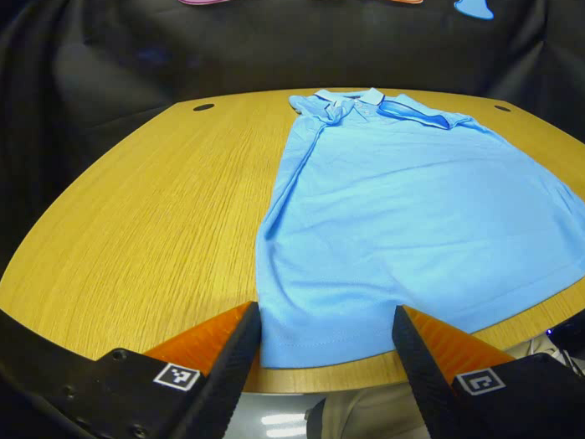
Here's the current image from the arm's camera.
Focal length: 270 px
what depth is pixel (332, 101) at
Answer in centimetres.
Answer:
It's 50.1 cm away.
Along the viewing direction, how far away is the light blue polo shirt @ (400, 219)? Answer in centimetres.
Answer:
21.7 cm or so.
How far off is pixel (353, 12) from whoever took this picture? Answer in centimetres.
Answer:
49.0 cm.
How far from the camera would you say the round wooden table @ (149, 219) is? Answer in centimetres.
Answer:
About 25.0 cm from the camera.
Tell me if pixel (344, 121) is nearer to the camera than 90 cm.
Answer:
Yes.
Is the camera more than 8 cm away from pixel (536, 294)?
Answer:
Yes.
